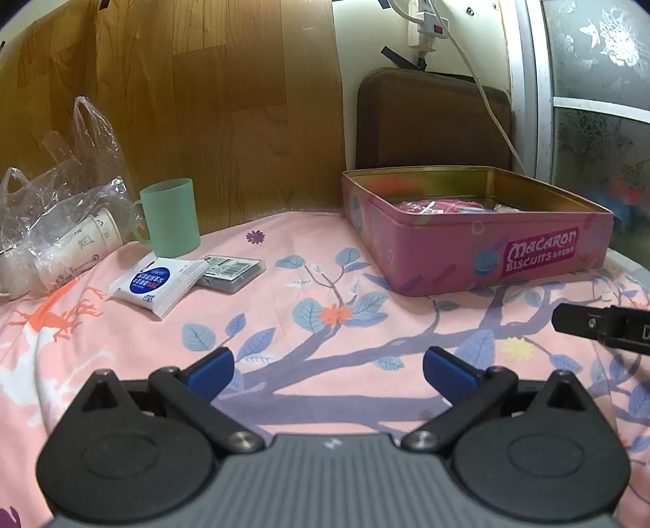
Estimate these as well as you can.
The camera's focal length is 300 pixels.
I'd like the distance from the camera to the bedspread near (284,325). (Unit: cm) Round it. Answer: about 22 cm
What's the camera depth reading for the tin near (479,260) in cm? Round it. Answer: about 24 cm
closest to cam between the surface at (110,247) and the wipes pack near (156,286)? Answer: the wipes pack near (156,286)
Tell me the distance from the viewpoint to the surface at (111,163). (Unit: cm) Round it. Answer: about 38 cm
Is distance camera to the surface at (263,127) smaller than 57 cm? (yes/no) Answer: yes
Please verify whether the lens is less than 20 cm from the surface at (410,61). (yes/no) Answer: no
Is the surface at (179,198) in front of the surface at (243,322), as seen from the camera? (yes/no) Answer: no
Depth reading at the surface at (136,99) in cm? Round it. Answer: about 35 cm
